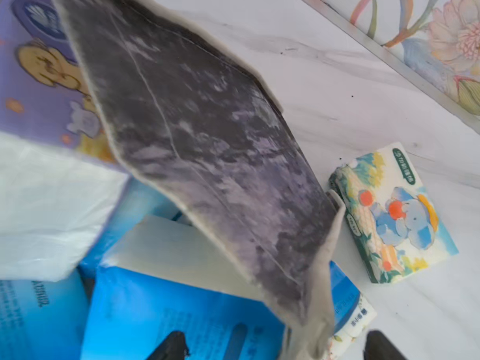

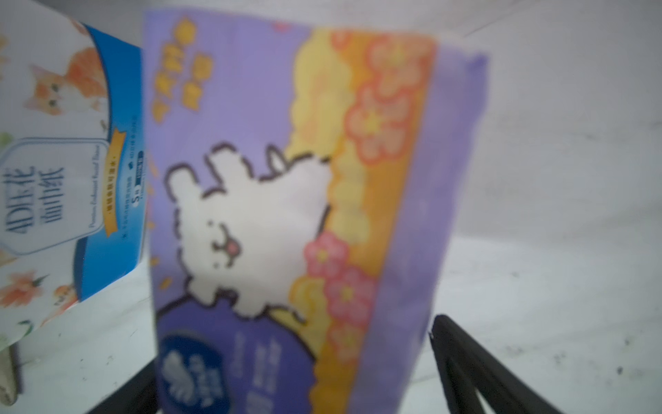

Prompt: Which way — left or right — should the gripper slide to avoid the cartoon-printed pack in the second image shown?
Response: right

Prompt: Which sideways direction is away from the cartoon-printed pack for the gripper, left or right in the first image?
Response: left

